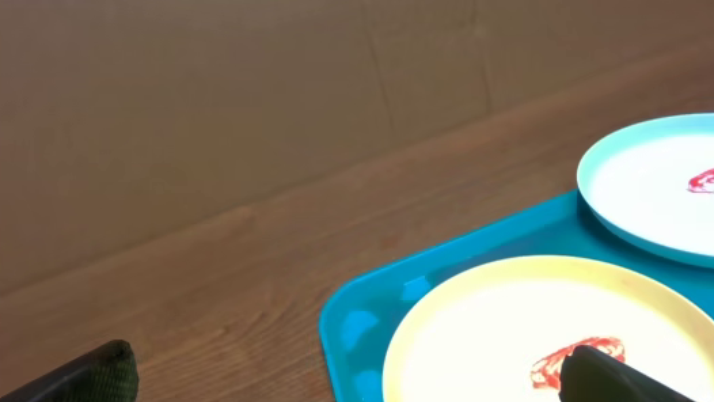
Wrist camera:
Taking depth into account, point (702, 292) and the blue plate at (688, 182) are 119 millimetres apart.
The depth at the yellow-green plate at (485, 351) is 286 millimetres.
The blue plate at (688, 182) is at a depth of 358 millimetres.
Of the two, point (386, 156) and the tray at (363, 322), the farther is point (386, 156).
Of point (652, 67) and point (259, 389), the one farther from the camera is point (652, 67).
Of point (644, 114) and point (702, 292), the one in front from the camera's view is point (702, 292).
Relative to the camera, point (193, 67) sits at a depth of 551 millimetres.
